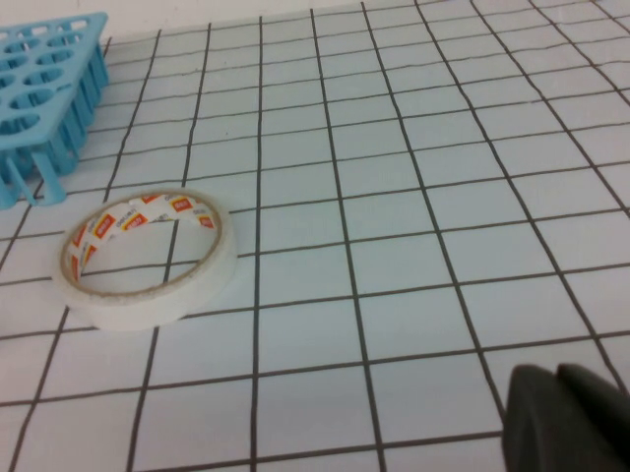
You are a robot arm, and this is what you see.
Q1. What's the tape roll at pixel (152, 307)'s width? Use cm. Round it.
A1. Approximately 9 cm.

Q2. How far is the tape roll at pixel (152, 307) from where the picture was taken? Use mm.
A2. Approximately 282 mm.

